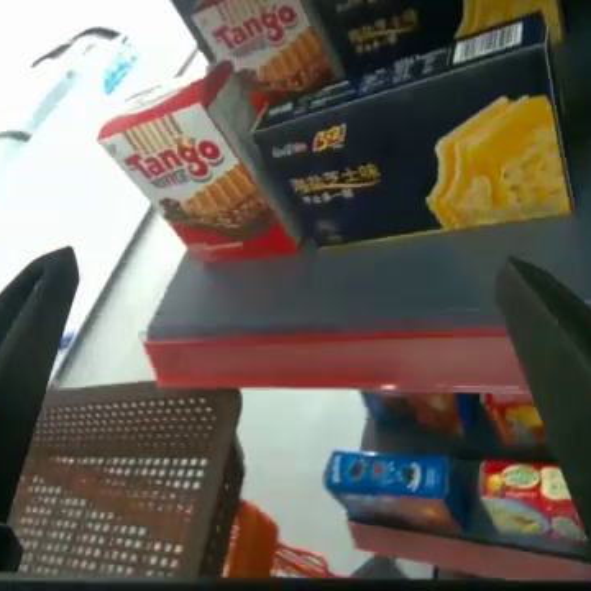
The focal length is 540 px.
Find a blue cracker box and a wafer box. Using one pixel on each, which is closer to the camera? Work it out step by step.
Blue cracker box: pixel (412, 150), depth ~ 30.0 cm
Wafer box: pixel (179, 145), depth ~ 35.9 cm
Depths: 30.0 < 35.9
Closer to the camera: blue cracker box
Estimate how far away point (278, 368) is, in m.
0.380
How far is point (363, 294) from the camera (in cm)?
34.7
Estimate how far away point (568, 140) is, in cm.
34.0
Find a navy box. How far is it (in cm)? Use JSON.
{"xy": [380, 32], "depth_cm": 44.7}
